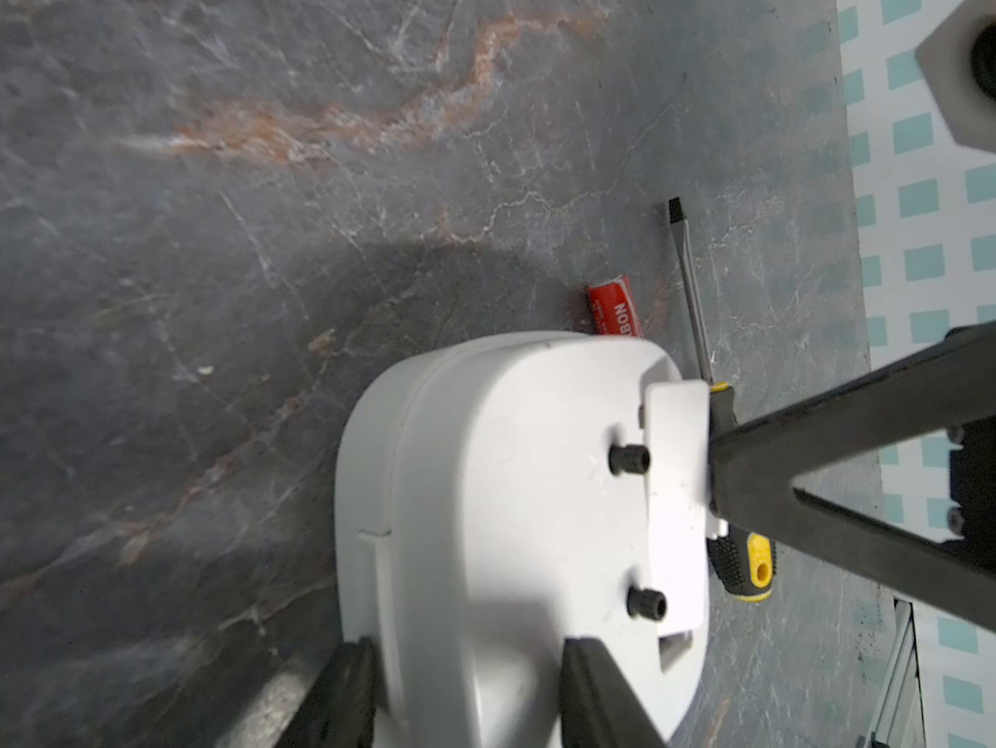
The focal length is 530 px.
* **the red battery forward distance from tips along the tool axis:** 103 millimeters
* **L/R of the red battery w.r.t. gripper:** right
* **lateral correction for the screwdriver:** right: 112 millimeters
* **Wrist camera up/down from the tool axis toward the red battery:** up
